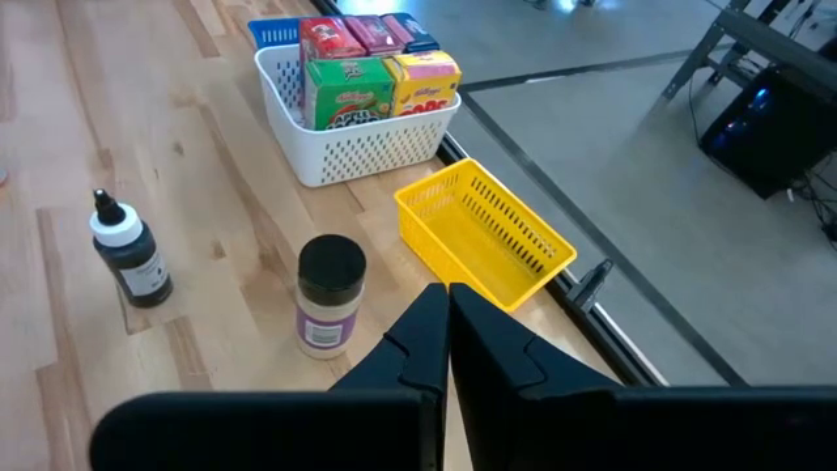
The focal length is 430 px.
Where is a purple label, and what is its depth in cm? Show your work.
Position in the image: (323, 334)
Edge pixels: (297, 327), (352, 330)
Size in the image = √((352 − 297)² + (330 − 327)²) = 55 px
Physical size ≈ 4.1 cm
Distance from the camera = focal length × physical size / size in the image = 430 × 4.1 / 55 = 32.1 cm
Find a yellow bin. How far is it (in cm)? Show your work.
Position in the image: (489, 247)
Edge pixels: (416, 182), (536, 289)
Size in the image = √((536 − 416)² + (289 − 182)²) = 161 px
Physical size ≈ 16.1 cm
Distance from the camera = focal length × physical size / size in the image = 430 × 16.1 / 161 = 43.0 cm
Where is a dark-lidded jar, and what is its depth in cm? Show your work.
Position in the image: (332, 259)
Edge pixels: (295, 293), (359, 300)
Size in the image = √((359 − 295)² + (300 − 293)²) = 64 px
Physical size ≈ 4.3 cm
Distance from the camera = focal length × physical size / size in the image = 430 × 4.3 / 64 = 28.9 cm
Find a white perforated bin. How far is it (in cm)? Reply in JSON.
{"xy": [341, 155], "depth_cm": 42.5}
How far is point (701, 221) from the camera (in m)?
1.939
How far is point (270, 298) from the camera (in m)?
0.371
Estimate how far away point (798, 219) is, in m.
2.098
